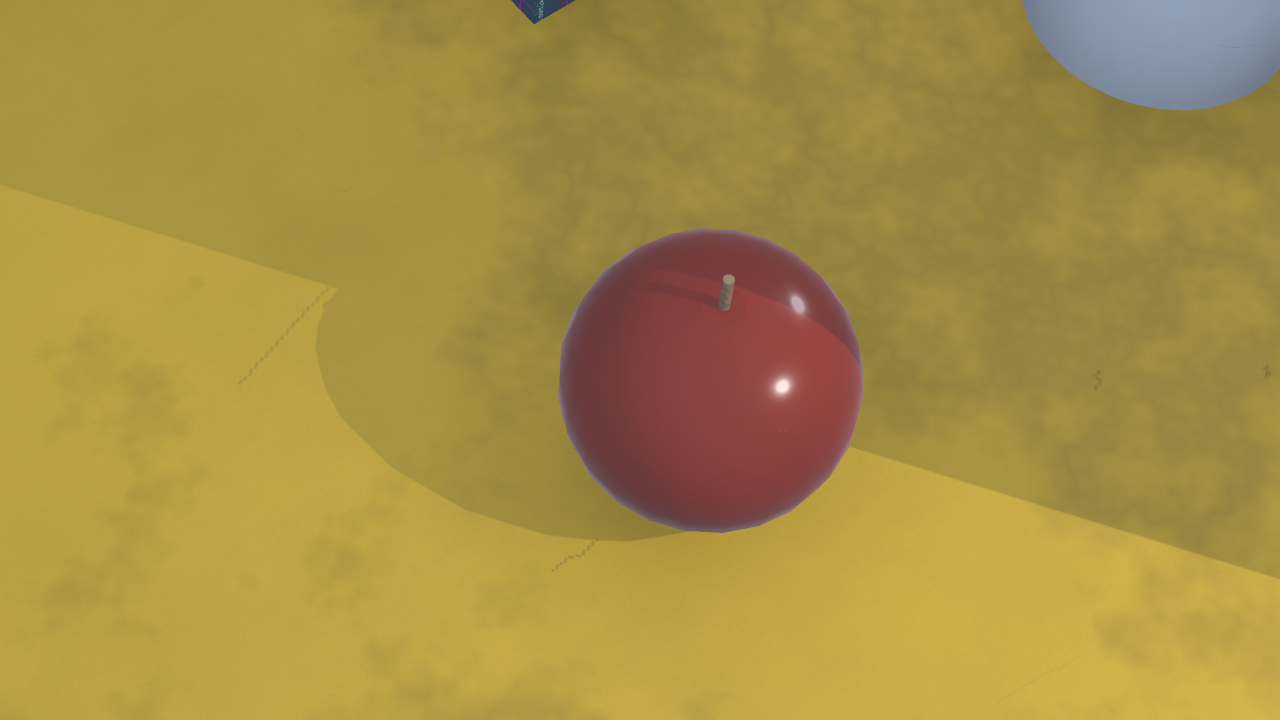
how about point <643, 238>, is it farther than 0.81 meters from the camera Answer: Nope.
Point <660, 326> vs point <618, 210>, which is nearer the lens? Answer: point <660, 326>
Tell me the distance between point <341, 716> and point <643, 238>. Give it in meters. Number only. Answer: 0.141
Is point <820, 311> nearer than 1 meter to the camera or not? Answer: Yep.
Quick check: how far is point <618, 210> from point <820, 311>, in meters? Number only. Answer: 0.092
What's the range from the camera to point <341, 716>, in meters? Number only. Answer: 0.551
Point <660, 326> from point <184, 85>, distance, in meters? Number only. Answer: 0.162
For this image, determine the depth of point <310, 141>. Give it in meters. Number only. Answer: 0.627
